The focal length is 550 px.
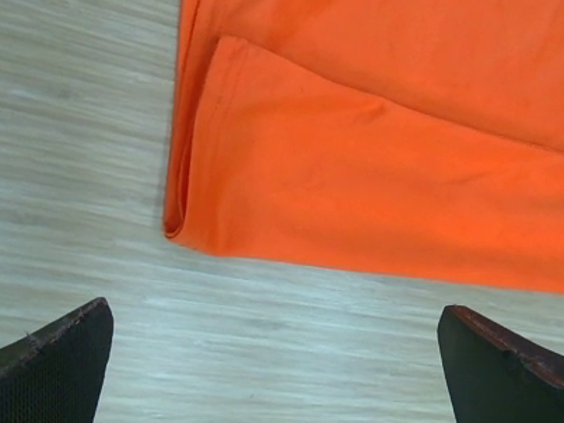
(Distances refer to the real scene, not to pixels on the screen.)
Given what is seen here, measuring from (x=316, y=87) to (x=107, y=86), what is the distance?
0.118 m

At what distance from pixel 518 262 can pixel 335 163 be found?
0.506 feet

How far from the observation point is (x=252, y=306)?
1.084ft

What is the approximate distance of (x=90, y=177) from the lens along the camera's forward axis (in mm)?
299

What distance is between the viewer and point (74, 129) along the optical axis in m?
0.296

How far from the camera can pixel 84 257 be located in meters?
0.301

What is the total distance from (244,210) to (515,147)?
0.191 metres

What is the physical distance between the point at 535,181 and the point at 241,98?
21.2 centimetres

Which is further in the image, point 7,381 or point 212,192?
point 212,192

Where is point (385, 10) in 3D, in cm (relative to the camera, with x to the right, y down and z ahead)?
(6.3, -12.2, 34.2)

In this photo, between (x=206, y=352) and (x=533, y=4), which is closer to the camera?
(x=206, y=352)

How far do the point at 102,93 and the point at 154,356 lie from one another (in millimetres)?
149

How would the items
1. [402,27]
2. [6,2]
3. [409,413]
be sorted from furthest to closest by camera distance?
1. [409,413]
2. [402,27]
3. [6,2]

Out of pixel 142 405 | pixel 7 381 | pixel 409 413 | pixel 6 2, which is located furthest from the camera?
pixel 409 413

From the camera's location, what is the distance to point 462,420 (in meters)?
0.127

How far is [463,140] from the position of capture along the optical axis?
1.188 ft

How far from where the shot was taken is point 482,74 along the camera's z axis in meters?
0.364

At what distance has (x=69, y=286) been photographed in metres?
0.299

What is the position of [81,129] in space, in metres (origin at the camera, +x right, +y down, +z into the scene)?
(-0.106, -0.043, 0.296)

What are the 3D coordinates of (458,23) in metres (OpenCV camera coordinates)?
(0.113, -0.120, 0.357)

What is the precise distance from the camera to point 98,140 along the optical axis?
0.299 meters

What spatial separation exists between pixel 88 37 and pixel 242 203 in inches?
4.71
